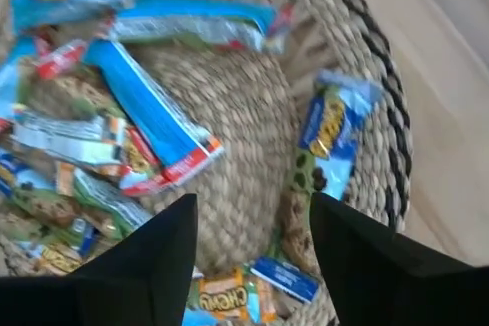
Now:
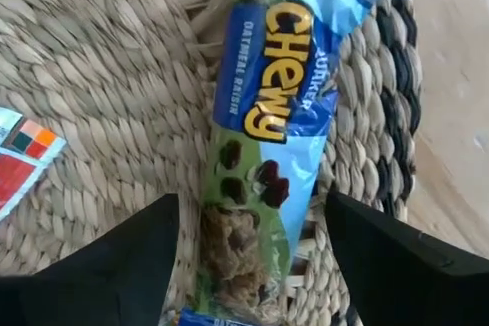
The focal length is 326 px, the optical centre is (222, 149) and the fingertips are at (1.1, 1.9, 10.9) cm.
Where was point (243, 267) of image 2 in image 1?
[298, 224]
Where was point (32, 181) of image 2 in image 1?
[204, 164]
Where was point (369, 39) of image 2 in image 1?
[382, 122]
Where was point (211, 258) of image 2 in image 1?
[282, 218]
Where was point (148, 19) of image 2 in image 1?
[276, 99]
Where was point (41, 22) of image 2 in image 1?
[229, 94]
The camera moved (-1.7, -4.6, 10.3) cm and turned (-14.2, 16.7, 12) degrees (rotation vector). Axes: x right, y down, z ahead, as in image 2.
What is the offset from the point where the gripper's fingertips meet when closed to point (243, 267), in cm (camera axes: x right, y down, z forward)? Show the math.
In image 1: (298, 224)
Lens distortion: small
With the camera's turn undone = (298, 224) rotated by (14.2, -16.7, -12) degrees = (206, 134)
Shift in y = 134 - 267 = -133 px
Pixels from centre = 134 - 149 = -15 px
Depth = (focal length * move down - pixels from centre * move ahead) / shift = (326 * (-4.6) - (-15) * 10.3) / (-133) = (-1499.6 - (-154.5)) / (-133) = -1345.1 / (-133) = 10.1 cm
Right of the camera = (x - centre x) * depth / focal length = (243 - 222) * 10.1 / 326 = 0.7 cm
Down from the camera = (y - centre y) * depth / focal length = (267 - 149) * 10.1 / 326 = 3.7 cm
From the fingertips = (right, down, depth) - fingertips = (0.7, 3.7, 10.1) - (1.1, 1.9, 10.9) = (-0.4, 1.8, -0.8) cm
Between the fingers? maybe
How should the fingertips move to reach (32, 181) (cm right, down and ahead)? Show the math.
In image 1: (204, 164)
Lens distortion: small
With the camera's turn undone = (204, 164) rotated by (14.2, -16.7, -12) degrees = (98, 95)
Shift in y = 95 - 181 = -86 px
Pixels from centre = 95 - 149 = -54 px
Depth = (focal length * move down - pixels from centre * move ahead) / shift = (326 * (-4.6) - (-54) * 10.3) / (-86) = (-1499.6 - (-556.2)) / (-86) = -943.4 / (-86) = 11.0 cm
Right of the camera = (x - centre x) * depth / focal length = (32 - 222) * 11.0 / 326 = -6.4 cm
Down from the camera = (y - centre y) * depth / focal length = (181 - 149) * 11.0 / 326 = 1.1 cm
From the fingertips = (right, down, depth) - fingertips = (-6.4, 1.1, 11.0) - (1.1, 1.9, 10.9) = (-7.5, -0.8, 0.1) cm
Between the fingers? no
